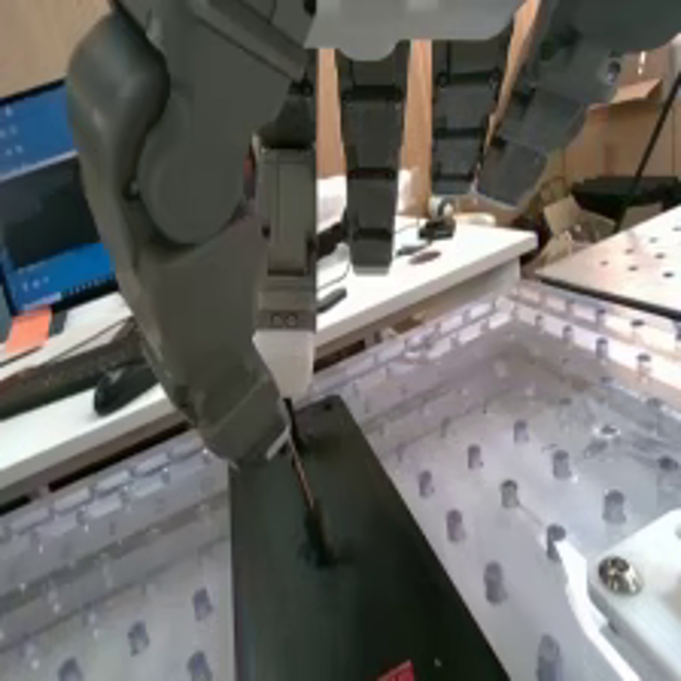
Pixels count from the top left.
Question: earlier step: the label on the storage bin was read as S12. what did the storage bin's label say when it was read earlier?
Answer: the bin's label said S12.

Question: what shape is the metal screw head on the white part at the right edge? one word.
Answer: round

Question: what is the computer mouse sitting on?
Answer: it's sitting on the white desk at the left.

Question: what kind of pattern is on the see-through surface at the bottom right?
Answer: it's dotted with rows of small round pegs or holes.

Question: Less than 50 mm between the lens and the black plate near (363, 624)? Write 1 for yes and 0 for no.
Answer: 0

